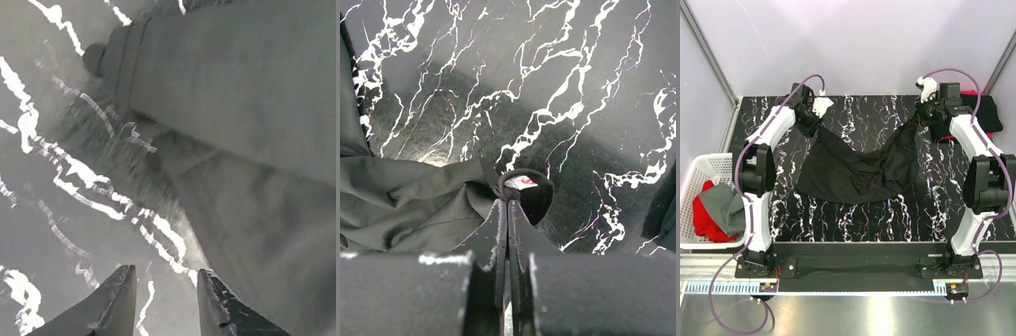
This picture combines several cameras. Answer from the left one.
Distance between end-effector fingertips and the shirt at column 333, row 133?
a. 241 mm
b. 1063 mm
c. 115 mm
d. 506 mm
c.
